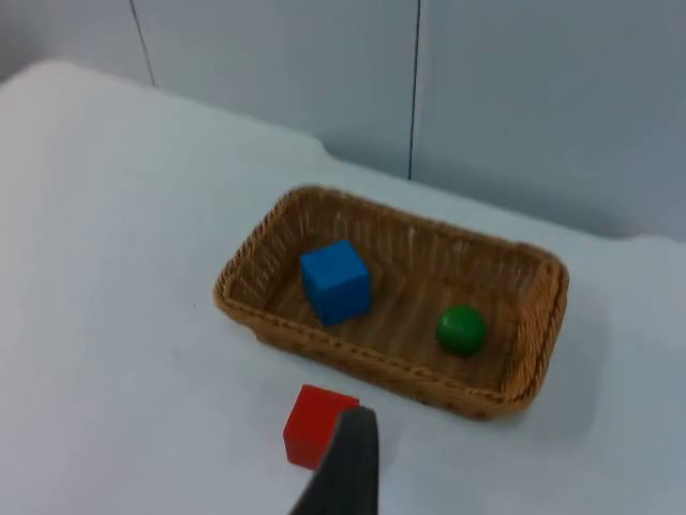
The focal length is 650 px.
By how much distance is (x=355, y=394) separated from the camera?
0.585m

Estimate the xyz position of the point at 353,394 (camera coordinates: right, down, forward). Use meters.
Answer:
(0.010, 0.106, 0.585)

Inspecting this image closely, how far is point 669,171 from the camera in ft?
2.159

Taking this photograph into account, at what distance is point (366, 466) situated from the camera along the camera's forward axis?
0.308ft

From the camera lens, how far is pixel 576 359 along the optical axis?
0.606m

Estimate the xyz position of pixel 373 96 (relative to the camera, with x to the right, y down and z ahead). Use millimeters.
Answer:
(37, -210, 762)

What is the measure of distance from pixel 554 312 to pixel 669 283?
0.595ft

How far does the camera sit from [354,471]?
9.2cm

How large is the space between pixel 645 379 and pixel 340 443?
0.563 m

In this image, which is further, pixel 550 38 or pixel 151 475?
pixel 550 38

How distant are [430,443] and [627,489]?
0.156 meters

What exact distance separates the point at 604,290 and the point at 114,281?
0.504 m

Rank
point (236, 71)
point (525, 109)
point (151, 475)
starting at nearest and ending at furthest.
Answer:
1. point (151, 475)
2. point (525, 109)
3. point (236, 71)

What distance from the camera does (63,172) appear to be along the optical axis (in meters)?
0.820

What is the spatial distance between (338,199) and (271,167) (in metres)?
0.176

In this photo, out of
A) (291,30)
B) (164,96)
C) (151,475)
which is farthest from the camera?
(164,96)

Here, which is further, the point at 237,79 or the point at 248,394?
the point at 237,79

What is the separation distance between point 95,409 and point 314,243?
0.269m

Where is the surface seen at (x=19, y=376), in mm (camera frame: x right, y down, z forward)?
(-297, 92, 608)

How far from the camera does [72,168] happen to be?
0.825m

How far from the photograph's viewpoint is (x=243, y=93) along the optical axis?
2.828 ft

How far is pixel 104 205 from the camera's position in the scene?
2.540 feet

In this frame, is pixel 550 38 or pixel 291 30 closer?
pixel 550 38
